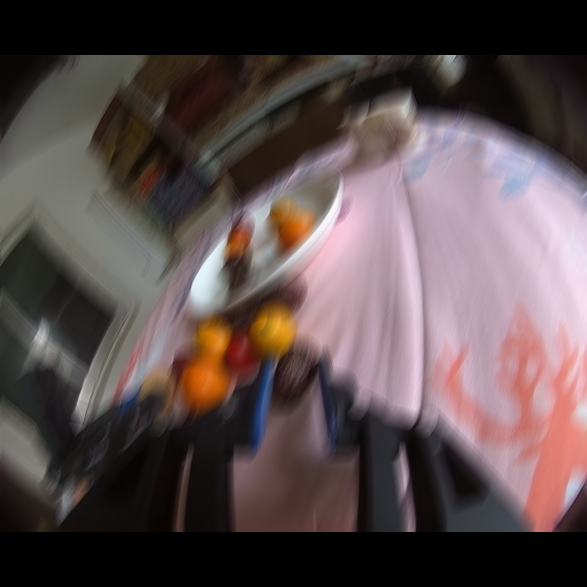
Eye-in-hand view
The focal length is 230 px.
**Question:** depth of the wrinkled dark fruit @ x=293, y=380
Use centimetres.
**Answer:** approx. 12.1 centimeters

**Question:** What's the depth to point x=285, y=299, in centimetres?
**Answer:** approx. 18.0 centimeters

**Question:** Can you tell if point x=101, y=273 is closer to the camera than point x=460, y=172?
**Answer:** no

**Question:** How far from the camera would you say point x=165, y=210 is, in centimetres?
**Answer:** approx. 137.5 centimeters

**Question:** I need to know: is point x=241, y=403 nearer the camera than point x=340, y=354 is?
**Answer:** yes

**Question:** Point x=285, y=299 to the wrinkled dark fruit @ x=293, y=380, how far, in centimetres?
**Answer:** approx. 7.5 centimeters

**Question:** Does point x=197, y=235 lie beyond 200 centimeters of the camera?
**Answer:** no

